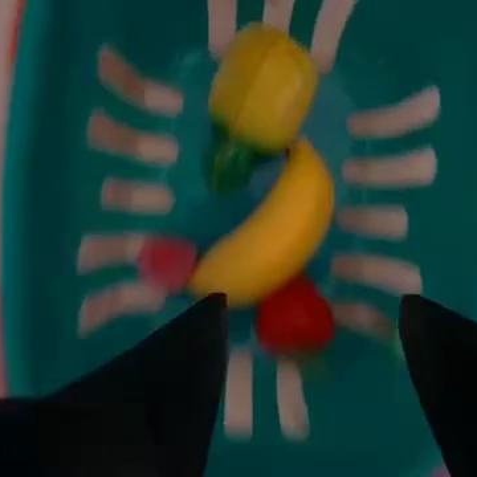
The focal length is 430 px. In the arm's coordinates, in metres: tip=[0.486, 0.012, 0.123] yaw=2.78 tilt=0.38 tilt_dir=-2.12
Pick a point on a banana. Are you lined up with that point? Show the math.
Banana: at (261, 253)
Going straight down, the gripper lands at: (283, 290)
Error right in the picture ≈ -0.010 m
Error up in the picture ≈ 0.017 m
Picture right, in the arm's axes = (cos(yaw), sin(yaw)) = (cos(2.78), sin(2.78)) = (-0.935, 0.354)
Picture up, in the arm's axes = (-sin(yaw), cos(yaw)) = (-0.354, -0.935)
Move = error right × picture right + error up × picture up = -0.010 × (-0.935, 0.354) + 0.017 × (-0.354, -0.935) = (0.003, -0.019) m
Target = tip + move = (0.486, 0.012) + (0.003, -0.019) = (0.489, -0.007) m
Distance to move = √(0.003² + (-0.019)²) = 0.019 m
Lined up (within 0.02 m)? 0.019 < 0.02, so yes
